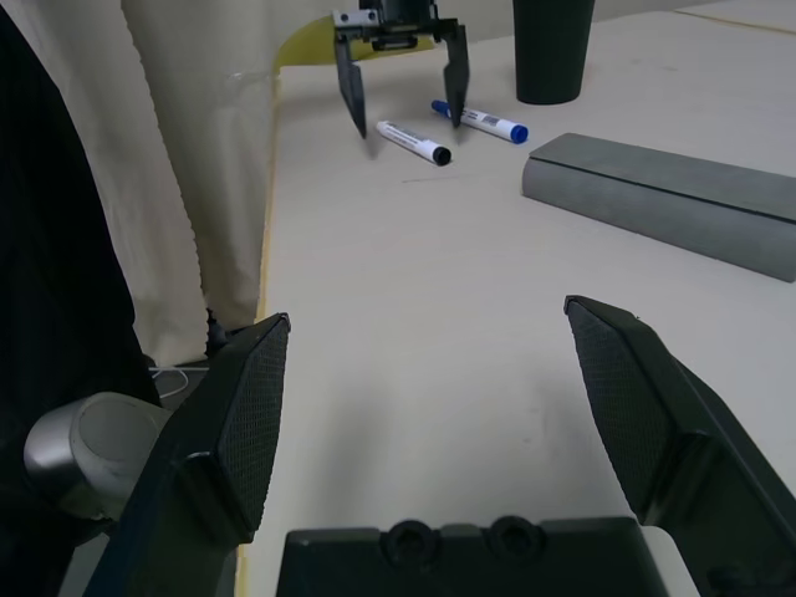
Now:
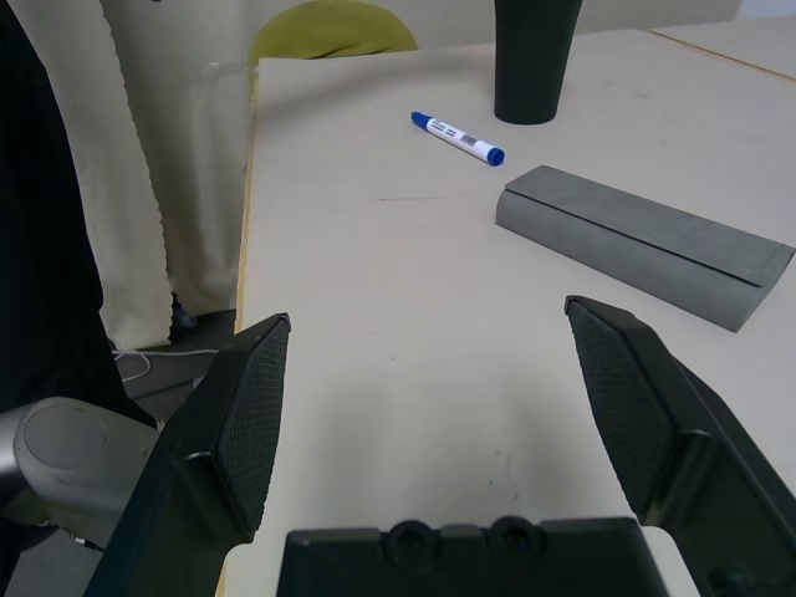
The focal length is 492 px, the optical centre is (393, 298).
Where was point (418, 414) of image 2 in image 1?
[449, 376]
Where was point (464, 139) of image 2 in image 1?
[486, 120]
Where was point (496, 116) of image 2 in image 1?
[520, 99]
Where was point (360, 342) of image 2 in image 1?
[386, 312]
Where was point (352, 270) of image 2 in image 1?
[377, 246]
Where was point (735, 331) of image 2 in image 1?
[790, 281]
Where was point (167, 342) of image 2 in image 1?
[203, 357]
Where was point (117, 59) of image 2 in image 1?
[148, 84]
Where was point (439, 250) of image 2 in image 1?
[465, 223]
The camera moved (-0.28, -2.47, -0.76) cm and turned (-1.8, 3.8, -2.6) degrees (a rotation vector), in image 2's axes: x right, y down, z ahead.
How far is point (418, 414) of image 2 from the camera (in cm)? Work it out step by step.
Match in image 1: (449, 376)
Lens distortion: small
Without the rotation = (449, 376) rotated by (1.8, -3.8, 2.6) degrees = (413, 362)
Disparity in y = 362 − 414 = -52 px
Pixels from centre = 362 − 298 = 64 px
Depth = (focal length × move down − pixels from centre × move ahead) / disparity = (492 × (-2.47) − 64 × (-0.76)) / (-52) = (-1215.24 − (-48.64)) / (-52) = -1166.6 / (-52) = 22.4 cm
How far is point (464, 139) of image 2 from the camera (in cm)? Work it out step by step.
Match in image 1: (486, 120)
Lens distortion: small
Without the rotation = (486, 120) rotated by (1.8, -3.8, 2.6) degrees = (462, 108)
Disparity in y = 108 − 139 = -31 px
Pixels from centre = 108 − 298 = -190 px
Depth = (focal length × move down − pixels from centre × move ahead) / disparity = (492 × (-2.47) − (-190) × (-0.76)) / (-31) = (-1215.24 − 144.4) / (-31) = -1359.64 / (-31) = 43.9 cm
